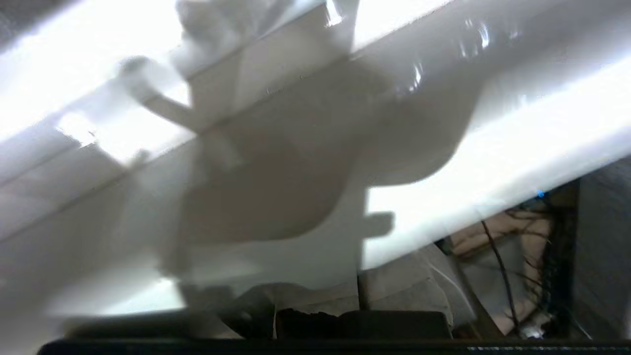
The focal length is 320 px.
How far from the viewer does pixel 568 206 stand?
0.782 metres
